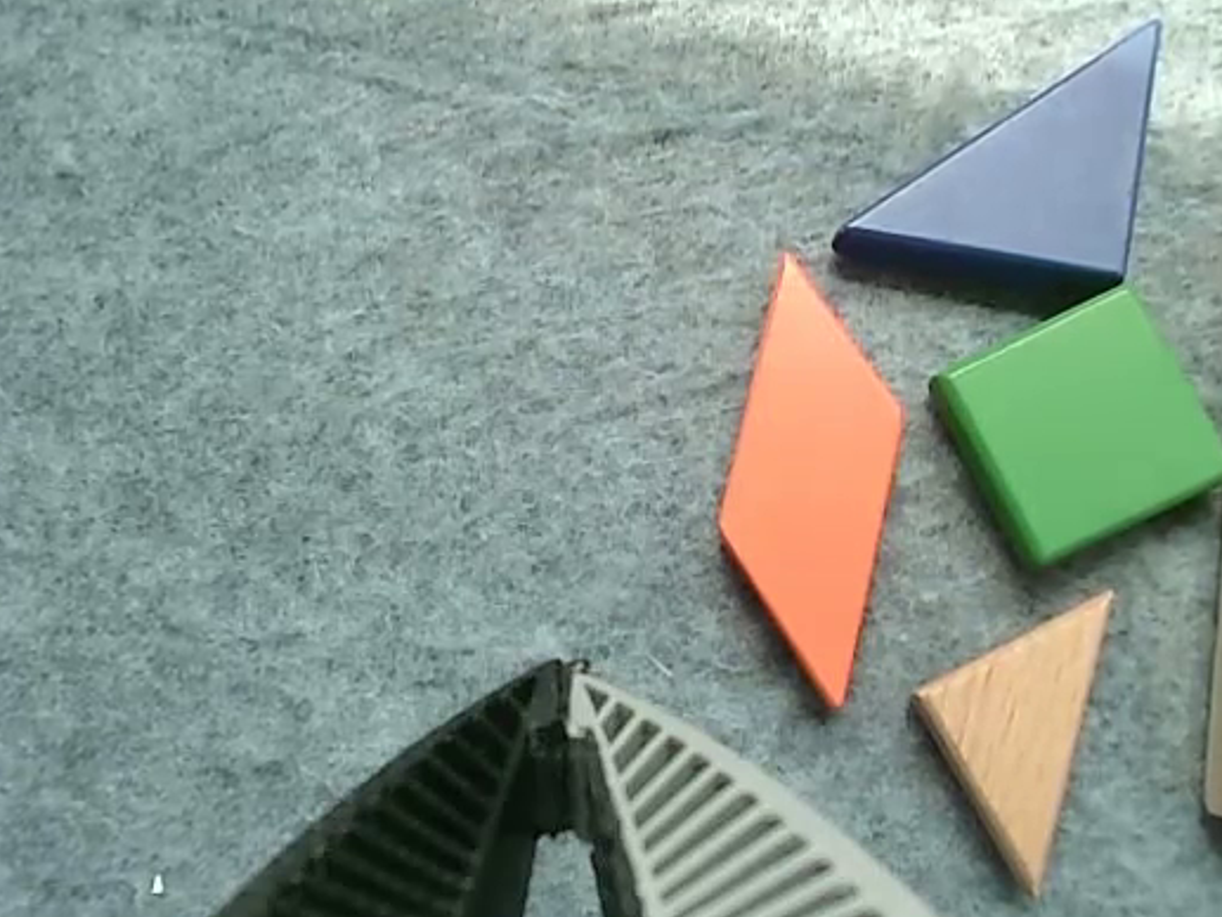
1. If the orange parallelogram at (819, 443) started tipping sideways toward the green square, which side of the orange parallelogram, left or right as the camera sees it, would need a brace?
Right.
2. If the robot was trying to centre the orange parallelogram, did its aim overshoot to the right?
No.
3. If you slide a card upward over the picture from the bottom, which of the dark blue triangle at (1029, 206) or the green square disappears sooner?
The green square.
